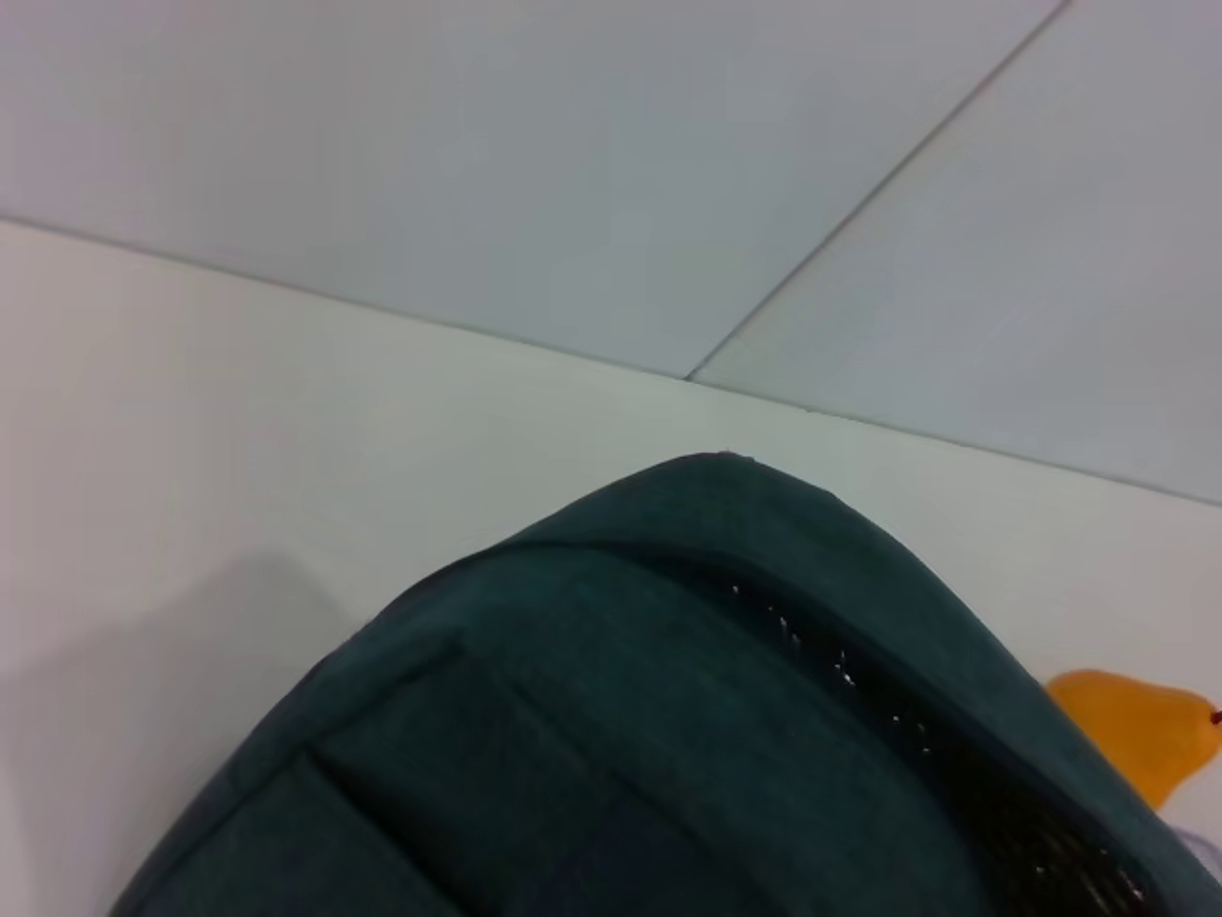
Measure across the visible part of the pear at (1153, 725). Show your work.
Physical size ≈ 6.0 cm
Endpoints: (1105, 672), (1195, 771)
Apparent size = √((1195 − 1105)² + (771 − 672)²) = 134 px
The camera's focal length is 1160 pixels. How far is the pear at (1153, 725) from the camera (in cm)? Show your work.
Depth = focal length × physical size / apparent size = 1160 × 6.0 / 134 = 51.9 cm
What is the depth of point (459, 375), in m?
0.482
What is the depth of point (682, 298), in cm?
51.5
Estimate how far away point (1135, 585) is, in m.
0.726
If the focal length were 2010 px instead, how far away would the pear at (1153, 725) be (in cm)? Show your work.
Depth = focal length × physical size / apparent size = 2010 × 6.0 / 134 = 90.0 cm
